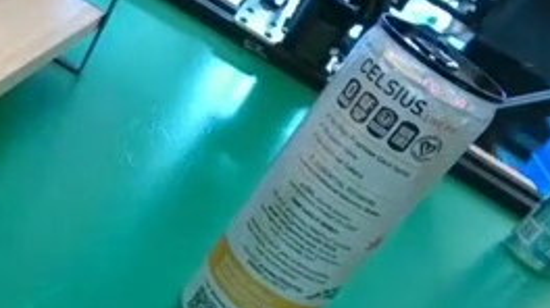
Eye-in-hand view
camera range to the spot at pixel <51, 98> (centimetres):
44
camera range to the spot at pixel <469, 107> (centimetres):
26
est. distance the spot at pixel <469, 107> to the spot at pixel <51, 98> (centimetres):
28
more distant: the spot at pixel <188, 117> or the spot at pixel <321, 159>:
spot at pixel <188, 117>
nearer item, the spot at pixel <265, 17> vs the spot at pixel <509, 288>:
spot at pixel <509, 288>
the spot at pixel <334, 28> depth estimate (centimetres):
74
